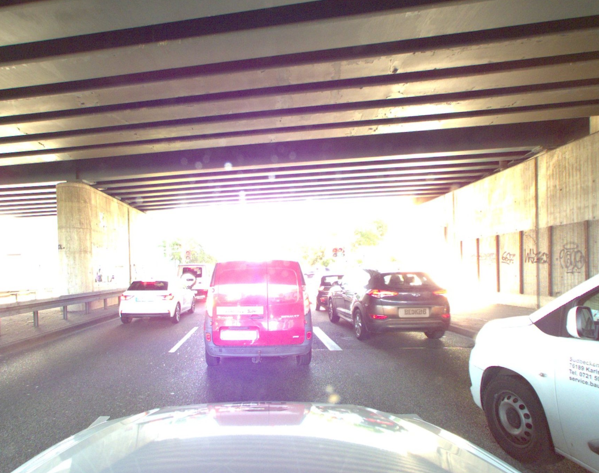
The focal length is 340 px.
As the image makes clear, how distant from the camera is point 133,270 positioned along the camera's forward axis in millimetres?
16132

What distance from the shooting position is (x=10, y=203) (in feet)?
50.6

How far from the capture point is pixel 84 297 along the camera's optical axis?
9.87 meters

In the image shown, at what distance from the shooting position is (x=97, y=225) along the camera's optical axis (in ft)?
41.2

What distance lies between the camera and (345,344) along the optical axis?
706 centimetres

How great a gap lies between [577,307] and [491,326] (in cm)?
91

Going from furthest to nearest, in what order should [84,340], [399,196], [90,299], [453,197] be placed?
[399,196], [453,197], [90,299], [84,340]

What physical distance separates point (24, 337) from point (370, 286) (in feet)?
25.3

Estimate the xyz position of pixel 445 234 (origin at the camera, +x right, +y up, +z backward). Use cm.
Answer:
(631, 0, -1625)

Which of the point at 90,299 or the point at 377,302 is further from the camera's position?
the point at 90,299

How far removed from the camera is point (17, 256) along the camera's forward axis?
5751 cm

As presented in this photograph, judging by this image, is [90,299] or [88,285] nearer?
[90,299]

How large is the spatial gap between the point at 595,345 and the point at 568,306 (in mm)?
269

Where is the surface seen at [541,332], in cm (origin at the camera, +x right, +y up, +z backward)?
(177, -73, -273)

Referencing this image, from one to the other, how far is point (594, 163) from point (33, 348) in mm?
13858

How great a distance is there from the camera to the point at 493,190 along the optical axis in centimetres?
1339

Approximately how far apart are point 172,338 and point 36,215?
1833 cm

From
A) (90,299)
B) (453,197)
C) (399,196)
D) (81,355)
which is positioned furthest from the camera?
(399,196)

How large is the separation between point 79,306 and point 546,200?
1560cm

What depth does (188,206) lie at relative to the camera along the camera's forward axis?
1923 cm

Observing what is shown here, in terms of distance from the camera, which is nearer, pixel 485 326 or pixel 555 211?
pixel 485 326

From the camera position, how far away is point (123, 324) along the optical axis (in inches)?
365

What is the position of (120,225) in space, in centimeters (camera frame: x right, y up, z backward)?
(-842, 53, -1488)
